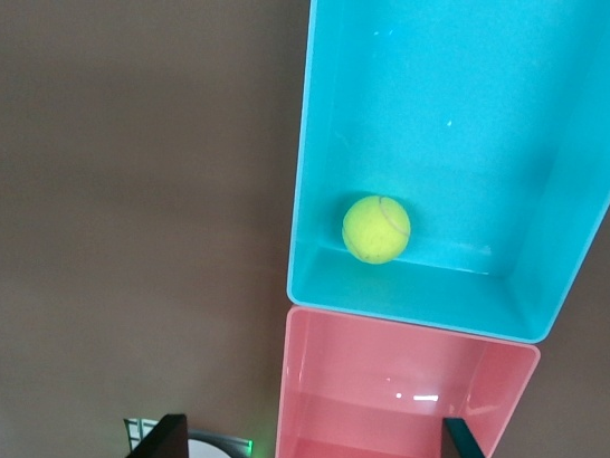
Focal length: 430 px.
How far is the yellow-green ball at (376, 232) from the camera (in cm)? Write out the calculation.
Actual size ≈ 6.4 cm
Endpoints: (376, 196), (376, 264)
Size in the image = 264 - 196 = 68 px
Distance = focal length * actual size / size in the image = 430 * 6.4 / 68 = 40.5 cm
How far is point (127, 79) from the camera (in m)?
0.408
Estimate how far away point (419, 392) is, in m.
0.568
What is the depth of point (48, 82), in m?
0.416
